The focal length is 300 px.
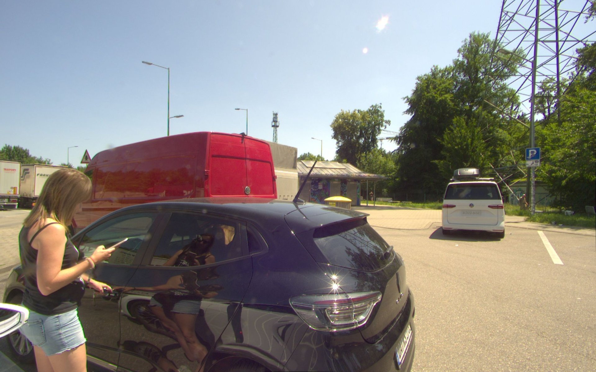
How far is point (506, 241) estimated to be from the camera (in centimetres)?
964

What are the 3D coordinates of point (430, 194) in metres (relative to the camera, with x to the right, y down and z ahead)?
(21.84, 0.46, 50.37)

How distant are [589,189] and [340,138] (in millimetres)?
42555

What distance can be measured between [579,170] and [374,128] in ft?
166

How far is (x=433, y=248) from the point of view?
27.3ft

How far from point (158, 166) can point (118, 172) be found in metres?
1.63

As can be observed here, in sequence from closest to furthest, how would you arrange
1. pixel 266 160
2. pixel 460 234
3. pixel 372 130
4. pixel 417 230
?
pixel 266 160 < pixel 460 234 < pixel 417 230 < pixel 372 130

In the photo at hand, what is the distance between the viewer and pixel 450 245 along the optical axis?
8.77 metres

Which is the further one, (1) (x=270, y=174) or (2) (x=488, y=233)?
(2) (x=488, y=233)

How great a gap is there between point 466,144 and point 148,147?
3292 cm

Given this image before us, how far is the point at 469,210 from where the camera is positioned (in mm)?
10020

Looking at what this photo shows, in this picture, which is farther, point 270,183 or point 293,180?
point 293,180

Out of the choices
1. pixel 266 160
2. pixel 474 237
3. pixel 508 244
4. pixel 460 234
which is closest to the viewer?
pixel 266 160

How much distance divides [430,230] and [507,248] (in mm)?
4251

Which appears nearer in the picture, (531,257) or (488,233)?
(531,257)

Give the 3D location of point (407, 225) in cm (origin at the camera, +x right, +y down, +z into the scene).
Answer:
(516, 154, 1441)

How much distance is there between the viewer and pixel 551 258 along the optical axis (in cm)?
703

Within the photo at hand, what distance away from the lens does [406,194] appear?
57028 millimetres

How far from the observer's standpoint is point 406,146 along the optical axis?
176ft

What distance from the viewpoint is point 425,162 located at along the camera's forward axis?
161ft

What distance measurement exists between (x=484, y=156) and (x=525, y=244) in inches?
1058

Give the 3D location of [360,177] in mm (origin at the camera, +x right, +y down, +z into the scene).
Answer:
(5790, -1300, 28513)

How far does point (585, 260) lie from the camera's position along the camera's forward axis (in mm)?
6770
